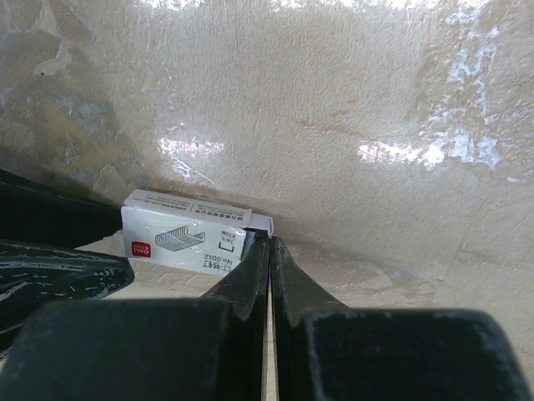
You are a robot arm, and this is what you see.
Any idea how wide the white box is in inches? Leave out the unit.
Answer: 1.3
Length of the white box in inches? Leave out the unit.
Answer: 2.1
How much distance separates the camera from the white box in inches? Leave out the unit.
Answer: 5.7
